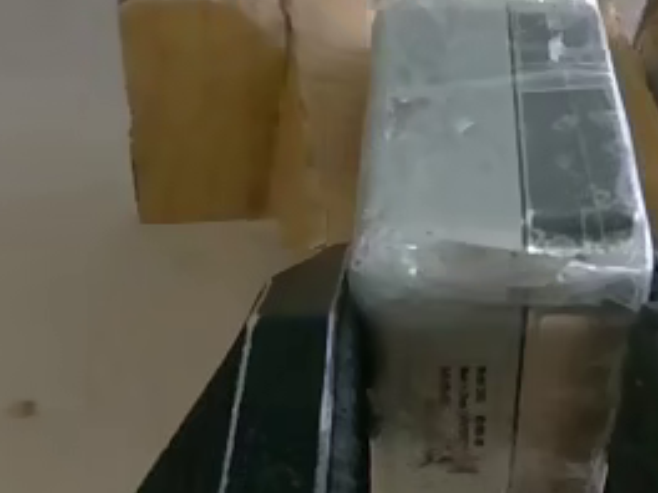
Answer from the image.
As for the spot at pixel (414,11) and the spot at pixel (405,387), the farther away is the spot at pixel (414,11).
In this image, the depth of the spot at pixel (557,334) is roughly 7.9 centimeters.
The real-world distance between the spot at pixel (405,387) and the spot at pixel (387,446) is approximately 0.9 centimeters.
The distance separating the spot at pixel (432,252) and the spot at pixel (287,379) is roughly 1.7 centimeters.
The distance separating the spot at pixel (205,225) and the spot at pixel (557,334) is roughly 11.1 centimeters.
Looking at the spot at pixel (205,225) and the spot at pixel (287,379), what sits nearer the lens is the spot at pixel (287,379).
